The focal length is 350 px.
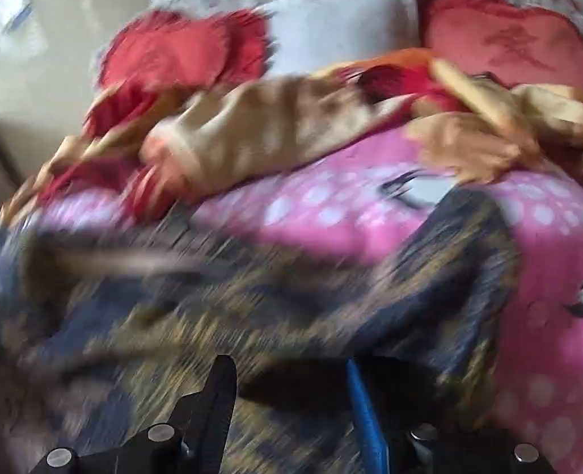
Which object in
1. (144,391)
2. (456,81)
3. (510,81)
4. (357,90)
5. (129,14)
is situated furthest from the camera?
(129,14)

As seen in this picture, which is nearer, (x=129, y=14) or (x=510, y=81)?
(x=510, y=81)

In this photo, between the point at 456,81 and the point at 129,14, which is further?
the point at 129,14

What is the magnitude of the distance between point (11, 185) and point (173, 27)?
4.752ft

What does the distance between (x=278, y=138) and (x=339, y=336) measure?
0.175m

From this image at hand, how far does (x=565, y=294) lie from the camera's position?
0.127 m

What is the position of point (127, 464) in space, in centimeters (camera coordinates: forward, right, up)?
(5.7, -3.5, -4.7)

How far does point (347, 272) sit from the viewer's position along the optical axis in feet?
0.506

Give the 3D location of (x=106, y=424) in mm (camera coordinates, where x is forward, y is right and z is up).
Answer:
(128, -86, -85)

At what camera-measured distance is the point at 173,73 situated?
0.574m

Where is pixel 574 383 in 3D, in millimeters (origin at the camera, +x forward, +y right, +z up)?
(105, 124, -59)

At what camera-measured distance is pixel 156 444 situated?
65 millimetres

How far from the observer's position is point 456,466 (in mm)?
57

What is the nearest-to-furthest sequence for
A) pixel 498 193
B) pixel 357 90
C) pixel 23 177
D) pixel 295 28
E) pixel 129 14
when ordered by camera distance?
1. pixel 498 193
2. pixel 357 90
3. pixel 295 28
4. pixel 129 14
5. pixel 23 177

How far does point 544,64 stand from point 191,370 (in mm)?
669

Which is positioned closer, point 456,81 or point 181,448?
point 181,448

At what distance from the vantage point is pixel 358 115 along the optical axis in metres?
0.259

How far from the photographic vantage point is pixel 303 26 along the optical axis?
0.543 m

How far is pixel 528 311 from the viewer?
13.0cm

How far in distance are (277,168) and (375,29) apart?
0.446m

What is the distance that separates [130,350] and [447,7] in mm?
754

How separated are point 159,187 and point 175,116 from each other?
67mm

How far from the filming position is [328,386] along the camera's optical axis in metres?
0.114
